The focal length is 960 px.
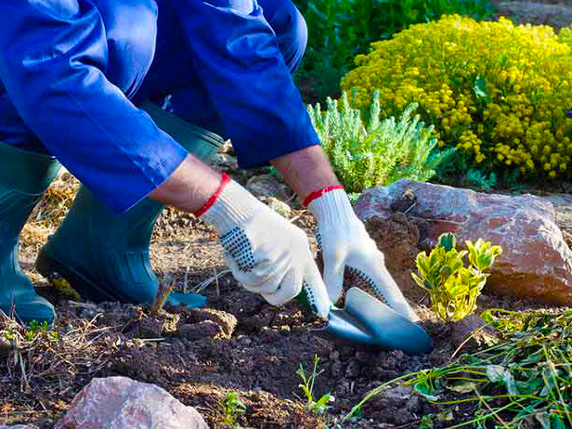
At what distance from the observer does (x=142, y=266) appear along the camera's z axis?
9.10ft

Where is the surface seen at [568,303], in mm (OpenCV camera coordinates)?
(839, 263, 2849)

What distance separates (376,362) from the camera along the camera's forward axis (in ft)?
7.39

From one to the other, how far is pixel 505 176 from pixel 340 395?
92.6 inches

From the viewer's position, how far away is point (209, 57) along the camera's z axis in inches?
99.6

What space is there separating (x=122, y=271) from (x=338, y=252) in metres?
0.67

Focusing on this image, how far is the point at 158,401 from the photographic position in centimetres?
176

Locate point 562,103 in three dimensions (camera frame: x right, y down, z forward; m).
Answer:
(1.22, -0.49, 4.24)

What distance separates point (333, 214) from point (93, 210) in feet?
2.41

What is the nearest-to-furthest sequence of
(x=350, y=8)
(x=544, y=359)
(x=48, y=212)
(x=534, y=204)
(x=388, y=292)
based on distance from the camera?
(x=544, y=359)
(x=388, y=292)
(x=534, y=204)
(x=48, y=212)
(x=350, y=8)

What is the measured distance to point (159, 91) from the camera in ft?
8.77

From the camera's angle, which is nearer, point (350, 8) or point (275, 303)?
point (275, 303)

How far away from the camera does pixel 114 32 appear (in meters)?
2.29

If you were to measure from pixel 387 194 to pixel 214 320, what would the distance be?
2.92 feet

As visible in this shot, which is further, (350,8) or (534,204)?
(350,8)

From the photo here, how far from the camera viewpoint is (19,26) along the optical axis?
2.10 m

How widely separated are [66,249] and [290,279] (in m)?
0.84

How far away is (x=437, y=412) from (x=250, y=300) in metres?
0.82

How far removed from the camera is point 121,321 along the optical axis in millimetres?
2434

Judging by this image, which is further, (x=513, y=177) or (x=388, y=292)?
(x=513, y=177)

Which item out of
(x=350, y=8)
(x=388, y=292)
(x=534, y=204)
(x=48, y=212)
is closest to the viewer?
(x=388, y=292)

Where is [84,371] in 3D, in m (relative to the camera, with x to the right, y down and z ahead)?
(-0.45, 0.35, 2.18)

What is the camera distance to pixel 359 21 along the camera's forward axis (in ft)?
17.8
